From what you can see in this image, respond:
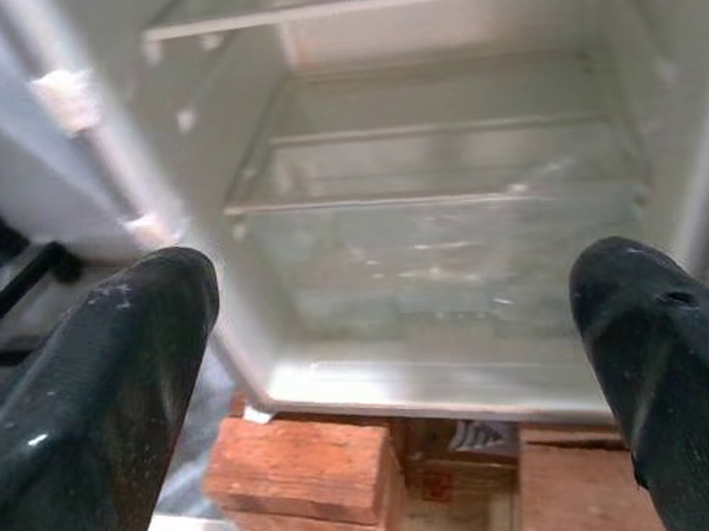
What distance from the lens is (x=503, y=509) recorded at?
0.78m

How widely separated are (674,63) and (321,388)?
48.4 cm

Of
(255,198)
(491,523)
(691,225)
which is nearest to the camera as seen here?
(691,225)

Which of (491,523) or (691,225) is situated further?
(491,523)

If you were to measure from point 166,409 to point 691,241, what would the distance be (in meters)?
0.38

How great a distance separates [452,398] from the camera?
0.64 metres

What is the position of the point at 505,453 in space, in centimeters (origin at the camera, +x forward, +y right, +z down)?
(82.4, 21.2, 26.3)

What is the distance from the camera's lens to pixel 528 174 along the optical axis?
532mm

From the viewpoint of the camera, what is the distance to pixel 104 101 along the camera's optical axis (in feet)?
1.33

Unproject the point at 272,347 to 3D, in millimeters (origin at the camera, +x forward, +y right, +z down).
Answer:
(683, -96, 95)

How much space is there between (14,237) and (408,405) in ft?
2.25

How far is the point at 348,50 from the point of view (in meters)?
0.72

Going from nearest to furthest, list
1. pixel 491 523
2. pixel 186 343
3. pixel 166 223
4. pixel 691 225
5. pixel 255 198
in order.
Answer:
pixel 186 343, pixel 691 225, pixel 166 223, pixel 255 198, pixel 491 523

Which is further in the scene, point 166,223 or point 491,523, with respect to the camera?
point 491,523

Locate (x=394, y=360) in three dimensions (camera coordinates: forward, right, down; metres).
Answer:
(0.683, 0.046, 0.110)

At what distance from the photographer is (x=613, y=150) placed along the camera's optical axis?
0.51 m

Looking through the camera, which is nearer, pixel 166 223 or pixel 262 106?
pixel 166 223

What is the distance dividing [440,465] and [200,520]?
36.0cm

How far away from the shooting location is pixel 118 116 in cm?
42.2

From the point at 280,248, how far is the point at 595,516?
414 millimetres

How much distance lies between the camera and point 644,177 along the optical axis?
0.45 metres

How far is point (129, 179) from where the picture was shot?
441 mm

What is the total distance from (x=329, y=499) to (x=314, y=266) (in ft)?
0.83
